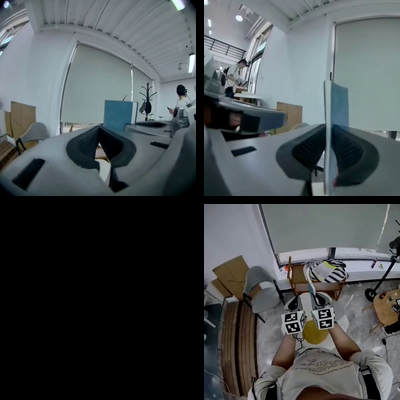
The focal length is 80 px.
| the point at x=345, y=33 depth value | 950 mm |
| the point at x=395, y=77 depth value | 516 mm |
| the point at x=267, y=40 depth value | 2599 mm |
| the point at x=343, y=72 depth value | 1012 mm |
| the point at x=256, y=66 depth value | 3856 mm |
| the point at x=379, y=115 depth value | 684 mm |
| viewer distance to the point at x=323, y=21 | 1064 mm |
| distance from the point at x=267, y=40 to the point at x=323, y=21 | 2351 mm |
